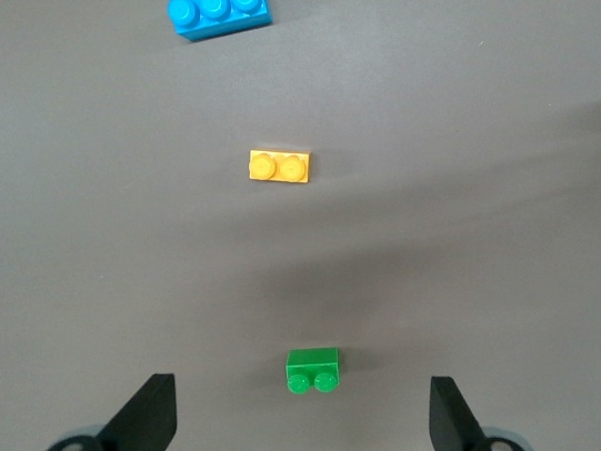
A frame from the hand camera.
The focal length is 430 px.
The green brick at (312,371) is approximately 6 cm in width.
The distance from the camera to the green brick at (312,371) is 52 cm.
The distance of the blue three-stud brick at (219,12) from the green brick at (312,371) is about 40 cm.
